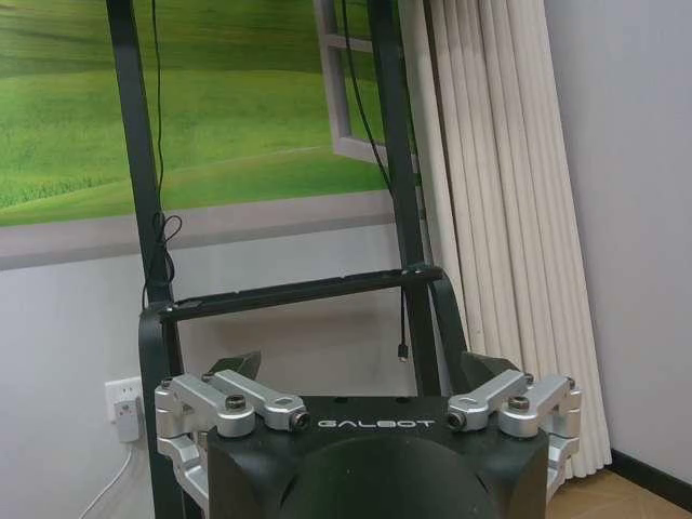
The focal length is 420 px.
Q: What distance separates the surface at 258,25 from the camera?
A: Looks like 963mm.
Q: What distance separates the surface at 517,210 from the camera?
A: Looks like 979mm.
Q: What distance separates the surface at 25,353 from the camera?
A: Looks like 835mm.
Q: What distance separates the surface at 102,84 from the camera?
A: Looks like 874mm.
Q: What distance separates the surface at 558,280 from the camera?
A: Looks like 1004mm.
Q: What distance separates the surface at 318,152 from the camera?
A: Looks like 1003mm.
